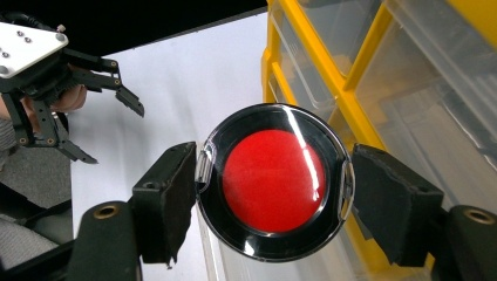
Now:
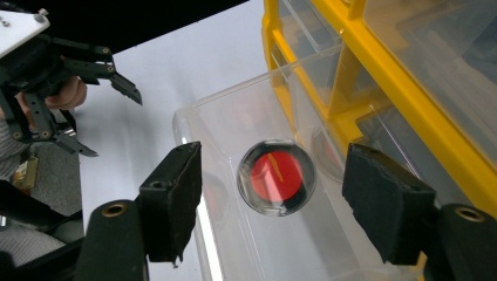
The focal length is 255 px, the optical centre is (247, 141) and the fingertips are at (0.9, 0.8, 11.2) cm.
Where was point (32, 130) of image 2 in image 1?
[36, 135]
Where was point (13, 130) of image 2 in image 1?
[19, 136]
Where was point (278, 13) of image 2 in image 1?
[279, 49]
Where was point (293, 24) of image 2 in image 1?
[289, 60]
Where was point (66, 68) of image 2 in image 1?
[74, 78]
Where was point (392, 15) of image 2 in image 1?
[377, 92]
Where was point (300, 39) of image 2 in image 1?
[295, 74]
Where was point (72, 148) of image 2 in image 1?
[74, 155]
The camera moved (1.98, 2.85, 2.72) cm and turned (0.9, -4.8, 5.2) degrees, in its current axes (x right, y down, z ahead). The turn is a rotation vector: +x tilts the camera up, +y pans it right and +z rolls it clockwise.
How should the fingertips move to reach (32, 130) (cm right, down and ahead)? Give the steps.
Match in image 1: (36, 135)
Lens distortion: small
Without the rotation = (36, 135) rotated by (-0.9, 4.8, -5.2) degrees = (70, 156)
Parallax in x = 70 − 32 = 38 px
Pixels from centre = 70 − 247 = -177 px
Depth = (focal length × move right − pixels from centre × move ahead) / parallax = (255 × 1.98 − (-177) × 2.72) / 38 = (504.9 − (-481.44)) / 38 = 986.34 / 38 = 26.0 cm
Right of the camera ≈ -22.2 cm
Down from the camera ≈ -1.1 cm
Offset = (right, down, depth) − fingertips = (-22.2, -1.1, 26.0) − (0.9, 0.8, 11.2) = (-23.1, -1.9, 14.8) cm
Between the fingers? no
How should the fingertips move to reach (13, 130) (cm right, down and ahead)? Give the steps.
Match in image 1: (19, 136)
Lens distortion: small
Without the rotation = (19, 136) rotated by (-0.9, 4.8, -5.2) degrees = (55, 159)
Parallax in x = 55 − 13 = 42 px
Pixels from centre = 55 − 247 = -192 px
Depth = (focal length × move right − pixels from centre × move ahead) / parallax = (255 × 1.98 − (-192) × 2.72) / 42 = (504.9 − (-522.24)) / 42 = 1027.14 / 42 = 24.5 cm
Right of the camera ≈ -22.7 cm
Down from the camera ≈ -1.1 cm
Offset = (right, down, depth) − fingertips = (-22.7, -1.1, 24.5) − (0.9, 0.8, 11.2) = (-23.6, -1.9, 13.3) cm
Between the fingers? no
